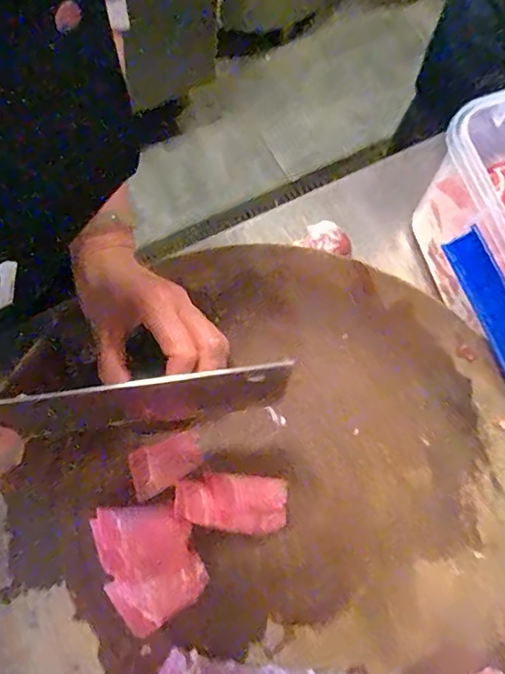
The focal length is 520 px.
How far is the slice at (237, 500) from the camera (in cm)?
35.9
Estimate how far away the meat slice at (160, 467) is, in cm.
37.6
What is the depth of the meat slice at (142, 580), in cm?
35.1
